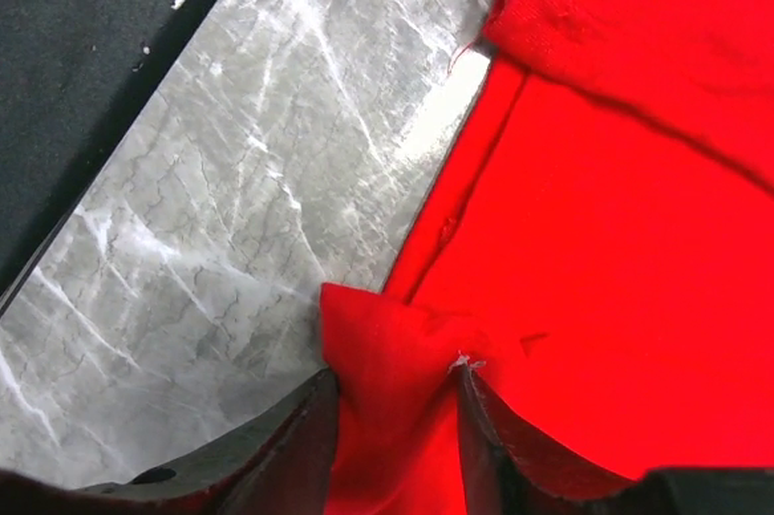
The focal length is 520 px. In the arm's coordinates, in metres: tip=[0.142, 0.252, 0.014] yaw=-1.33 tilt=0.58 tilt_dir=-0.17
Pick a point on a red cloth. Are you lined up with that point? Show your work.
Red cloth: pixel (618, 244)
Going straight down, the gripper lands at: (395, 380)
Error right in the picture ≈ 0.070 m
Error up in the picture ≈ 0.034 m
Picture right, in the arm's axes = (cos(yaw), sin(yaw)) = (cos(-1.33), sin(-1.33)) = (0.238, -0.971)
Picture up, in the arm's axes = (-sin(yaw), cos(yaw)) = (0.971, 0.238)
Move = error right × picture right + error up × picture up = 0.070 × (0.238, -0.971) + 0.034 × (0.971, 0.238) = (0.050, -0.060) m
New position = tip + move = (0.142, 0.252) + (0.050, -0.060) = (0.192, 0.192) m
Length of the move = √(0.050² + (-0.060)²) = 0.078 m
Lined up (within 0.02 m)? 0.078 ≥ 0.02, so no
